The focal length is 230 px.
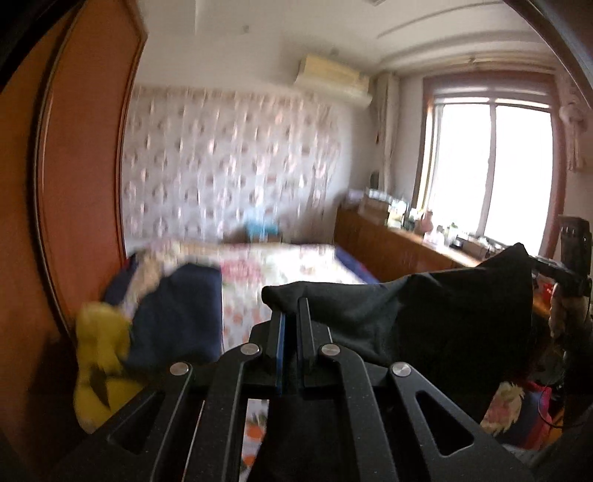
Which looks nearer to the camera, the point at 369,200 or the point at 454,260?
the point at 454,260

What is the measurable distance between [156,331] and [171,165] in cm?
196.2

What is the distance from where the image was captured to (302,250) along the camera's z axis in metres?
1.720

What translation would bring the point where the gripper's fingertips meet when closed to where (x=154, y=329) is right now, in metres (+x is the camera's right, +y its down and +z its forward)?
(-0.236, 0.104, 0.199)

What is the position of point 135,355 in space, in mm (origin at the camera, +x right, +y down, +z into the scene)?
(-245, 167, 271)

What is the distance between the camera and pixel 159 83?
4.774ft

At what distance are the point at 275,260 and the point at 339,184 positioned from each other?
1.457m

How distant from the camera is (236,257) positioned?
1467mm

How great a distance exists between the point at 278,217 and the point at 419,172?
157.4 cm

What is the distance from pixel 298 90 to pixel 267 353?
2530mm

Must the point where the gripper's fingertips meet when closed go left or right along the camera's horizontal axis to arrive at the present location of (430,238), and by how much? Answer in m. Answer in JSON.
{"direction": "right", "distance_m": 1.136}

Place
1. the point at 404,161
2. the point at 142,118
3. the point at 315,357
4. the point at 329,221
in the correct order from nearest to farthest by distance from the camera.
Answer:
1. the point at 315,357
2. the point at 142,118
3. the point at 404,161
4. the point at 329,221

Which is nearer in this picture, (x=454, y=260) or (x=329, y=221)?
(x=454, y=260)

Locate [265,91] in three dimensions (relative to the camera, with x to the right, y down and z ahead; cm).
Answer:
(-25.3, -155.7, 186.3)

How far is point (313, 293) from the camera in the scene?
0.154 m

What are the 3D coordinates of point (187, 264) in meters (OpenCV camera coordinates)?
(-0.243, 0.037, 0.501)

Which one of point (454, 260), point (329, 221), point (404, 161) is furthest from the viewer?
point (329, 221)

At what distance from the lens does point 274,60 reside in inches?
69.09

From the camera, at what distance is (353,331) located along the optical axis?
5.65 inches

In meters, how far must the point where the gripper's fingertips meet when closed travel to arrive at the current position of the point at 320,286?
0.037

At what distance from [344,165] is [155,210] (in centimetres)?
209.0

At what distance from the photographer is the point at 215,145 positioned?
190.9 cm

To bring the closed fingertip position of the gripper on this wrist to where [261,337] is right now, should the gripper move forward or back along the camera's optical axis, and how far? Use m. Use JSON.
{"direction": "back", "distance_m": 0.043}

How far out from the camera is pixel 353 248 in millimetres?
2351

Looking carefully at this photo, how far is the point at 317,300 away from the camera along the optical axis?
15.1cm

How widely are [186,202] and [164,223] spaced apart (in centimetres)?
31.2

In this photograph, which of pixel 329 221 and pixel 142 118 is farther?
pixel 329 221
